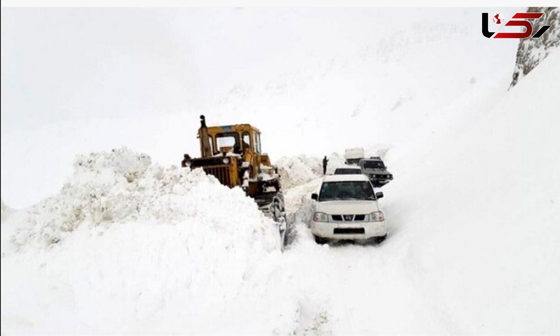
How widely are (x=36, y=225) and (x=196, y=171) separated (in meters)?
3.44

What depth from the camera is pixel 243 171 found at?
10.1 m

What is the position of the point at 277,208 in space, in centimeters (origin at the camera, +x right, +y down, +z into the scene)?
(-6, 122, 964)

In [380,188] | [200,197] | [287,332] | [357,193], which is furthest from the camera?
[380,188]

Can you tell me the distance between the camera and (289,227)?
9.61 meters

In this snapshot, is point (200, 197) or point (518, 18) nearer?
point (200, 197)

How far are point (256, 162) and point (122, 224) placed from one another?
6276 mm

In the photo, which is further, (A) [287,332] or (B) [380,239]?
(B) [380,239]

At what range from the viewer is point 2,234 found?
2.06m

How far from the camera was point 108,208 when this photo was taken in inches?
233

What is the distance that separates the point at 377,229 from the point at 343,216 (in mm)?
850

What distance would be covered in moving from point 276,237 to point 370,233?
229cm

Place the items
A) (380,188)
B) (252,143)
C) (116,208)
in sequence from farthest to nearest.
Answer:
1. (380,188)
2. (252,143)
3. (116,208)

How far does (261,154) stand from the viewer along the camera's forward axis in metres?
12.6

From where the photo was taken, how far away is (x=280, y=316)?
15.1 feet

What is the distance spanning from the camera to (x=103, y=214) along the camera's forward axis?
583 centimetres

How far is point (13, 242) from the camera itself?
2.69 metres

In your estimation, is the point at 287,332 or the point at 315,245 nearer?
the point at 287,332

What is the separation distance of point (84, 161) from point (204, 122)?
3799 millimetres

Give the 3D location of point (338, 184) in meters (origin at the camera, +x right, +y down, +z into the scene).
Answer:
(1.67, 0.47, 9.10)

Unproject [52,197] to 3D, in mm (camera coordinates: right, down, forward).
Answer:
(-4589, 601, 6367)

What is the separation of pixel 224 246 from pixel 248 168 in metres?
4.65

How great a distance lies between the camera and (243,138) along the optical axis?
444 inches
